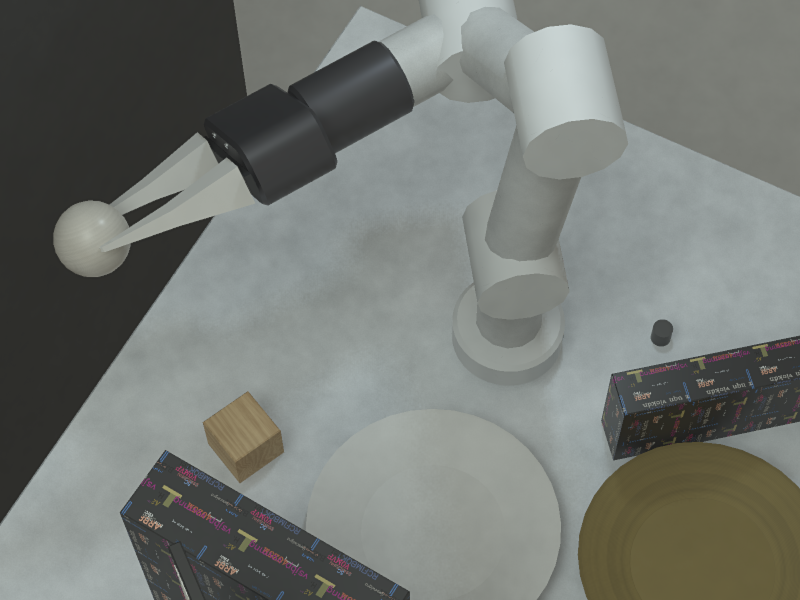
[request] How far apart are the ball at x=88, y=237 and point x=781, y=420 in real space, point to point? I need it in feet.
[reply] about 2.0 ft
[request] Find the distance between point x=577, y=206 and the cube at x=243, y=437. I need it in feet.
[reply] about 1.3 ft
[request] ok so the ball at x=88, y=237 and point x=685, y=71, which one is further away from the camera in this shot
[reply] point x=685, y=71
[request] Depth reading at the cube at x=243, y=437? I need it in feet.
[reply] about 4.8 ft
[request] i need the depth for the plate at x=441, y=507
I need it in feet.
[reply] about 4.8 ft
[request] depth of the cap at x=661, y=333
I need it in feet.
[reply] about 5.0 ft
